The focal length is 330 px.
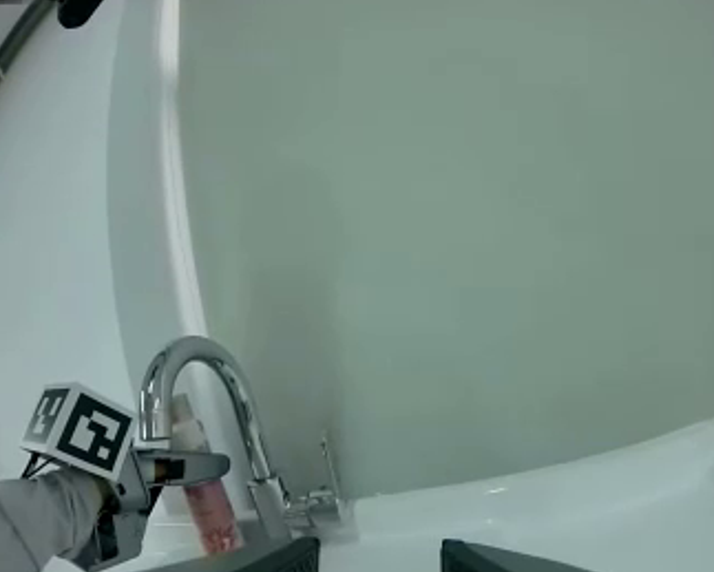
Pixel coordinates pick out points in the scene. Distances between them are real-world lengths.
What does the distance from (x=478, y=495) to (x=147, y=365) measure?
0.54 m

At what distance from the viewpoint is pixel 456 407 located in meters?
0.46

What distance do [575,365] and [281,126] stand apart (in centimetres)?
65.3

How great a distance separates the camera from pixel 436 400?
1.546 ft

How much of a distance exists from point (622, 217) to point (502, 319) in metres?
0.25

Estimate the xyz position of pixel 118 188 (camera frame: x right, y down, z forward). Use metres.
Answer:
(-0.435, -0.201, 0.569)

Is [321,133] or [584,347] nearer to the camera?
[584,347]

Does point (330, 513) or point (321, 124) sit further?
point (321, 124)

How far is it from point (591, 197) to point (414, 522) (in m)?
0.52

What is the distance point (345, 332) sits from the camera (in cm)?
53.3

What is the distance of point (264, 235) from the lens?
611 mm

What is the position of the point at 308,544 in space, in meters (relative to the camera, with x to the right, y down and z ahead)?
(-0.016, 0.074, 0.077)

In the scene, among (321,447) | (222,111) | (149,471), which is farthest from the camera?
(222,111)

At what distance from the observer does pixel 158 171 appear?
685 mm

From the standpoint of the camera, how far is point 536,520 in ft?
0.83

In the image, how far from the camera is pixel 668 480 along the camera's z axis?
0.22 m

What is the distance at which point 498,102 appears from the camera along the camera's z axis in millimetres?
523

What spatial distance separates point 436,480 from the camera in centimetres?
44.7

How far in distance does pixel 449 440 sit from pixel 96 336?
61.9cm

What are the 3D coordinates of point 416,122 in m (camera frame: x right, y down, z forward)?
(0.095, -0.276, 0.558)

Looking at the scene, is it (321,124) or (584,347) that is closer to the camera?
(584,347)

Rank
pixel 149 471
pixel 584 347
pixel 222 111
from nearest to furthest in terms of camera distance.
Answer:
pixel 149 471 → pixel 584 347 → pixel 222 111

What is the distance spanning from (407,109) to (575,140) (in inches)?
10.80
